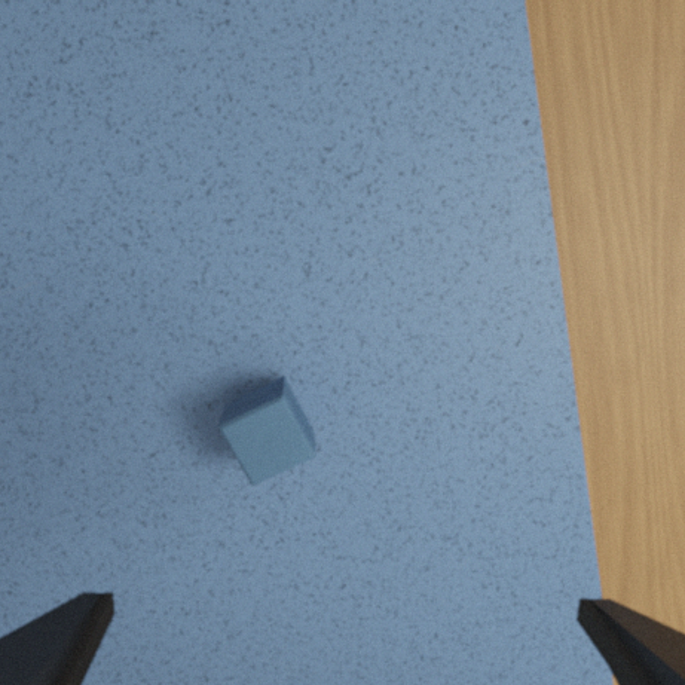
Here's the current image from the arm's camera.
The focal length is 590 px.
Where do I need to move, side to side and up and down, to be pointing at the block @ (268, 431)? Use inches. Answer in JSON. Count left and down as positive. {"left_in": 0.9, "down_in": 0.0}
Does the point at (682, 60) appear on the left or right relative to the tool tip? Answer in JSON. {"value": "right"}
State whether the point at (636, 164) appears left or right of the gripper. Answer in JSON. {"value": "right"}
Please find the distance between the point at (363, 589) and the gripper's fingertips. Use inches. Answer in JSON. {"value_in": 6.3}
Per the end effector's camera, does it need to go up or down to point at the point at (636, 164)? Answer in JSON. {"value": "up"}
